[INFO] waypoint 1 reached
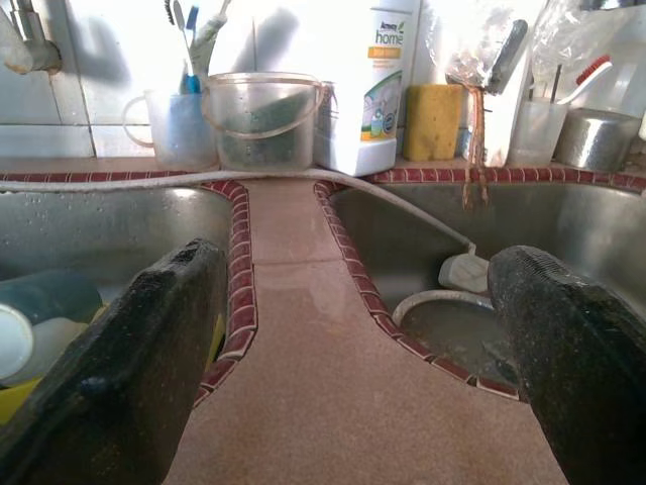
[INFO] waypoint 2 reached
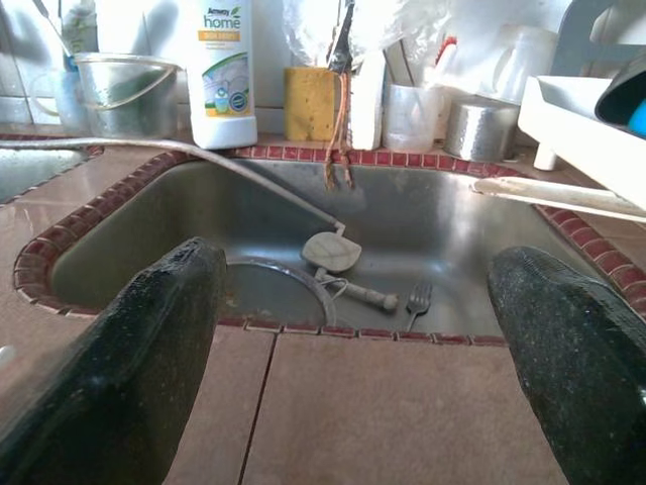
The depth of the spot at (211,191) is 49.5 cm.
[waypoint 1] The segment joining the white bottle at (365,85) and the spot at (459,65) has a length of 11.3 cm.
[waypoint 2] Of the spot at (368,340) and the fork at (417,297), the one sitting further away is the fork at (417,297).
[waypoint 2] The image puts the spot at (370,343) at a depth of 19.4 cm.
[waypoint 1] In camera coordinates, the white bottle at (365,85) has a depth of 39.2 cm.
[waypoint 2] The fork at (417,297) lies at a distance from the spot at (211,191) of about 27.9 cm.
